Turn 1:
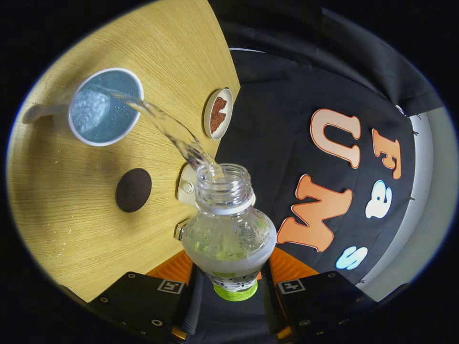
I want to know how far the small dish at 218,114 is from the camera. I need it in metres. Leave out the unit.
0.527
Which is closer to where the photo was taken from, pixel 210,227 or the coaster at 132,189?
pixel 210,227
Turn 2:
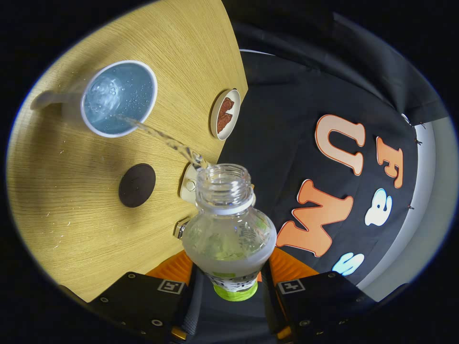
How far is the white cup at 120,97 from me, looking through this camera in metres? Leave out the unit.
0.142
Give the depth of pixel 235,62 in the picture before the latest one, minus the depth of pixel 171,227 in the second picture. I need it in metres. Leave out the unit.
0.264
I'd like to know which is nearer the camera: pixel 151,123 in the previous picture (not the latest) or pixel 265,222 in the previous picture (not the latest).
pixel 265,222 in the previous picture (not the latest)
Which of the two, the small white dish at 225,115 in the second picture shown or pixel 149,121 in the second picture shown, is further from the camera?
small white dish at 225,115 in the second picture shown
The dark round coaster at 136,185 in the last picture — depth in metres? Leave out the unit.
0.281
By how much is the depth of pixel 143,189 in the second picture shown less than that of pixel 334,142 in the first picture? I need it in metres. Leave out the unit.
0.323
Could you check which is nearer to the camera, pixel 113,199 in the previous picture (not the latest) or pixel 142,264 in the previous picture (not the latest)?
pixel 113,199 in the previous picture (not the latest)
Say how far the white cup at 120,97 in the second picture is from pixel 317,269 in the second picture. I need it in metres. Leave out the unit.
0.997
